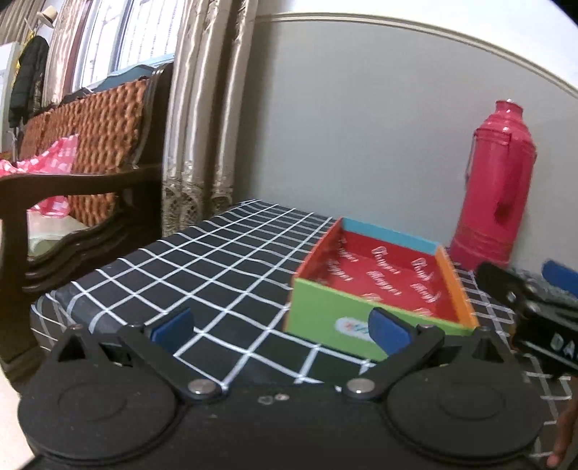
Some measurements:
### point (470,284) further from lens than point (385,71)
No.

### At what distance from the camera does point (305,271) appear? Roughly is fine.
25 cm.

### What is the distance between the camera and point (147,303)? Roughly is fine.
24 cm.

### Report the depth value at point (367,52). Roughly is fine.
52 cm.

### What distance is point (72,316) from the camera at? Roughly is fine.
21 cm.

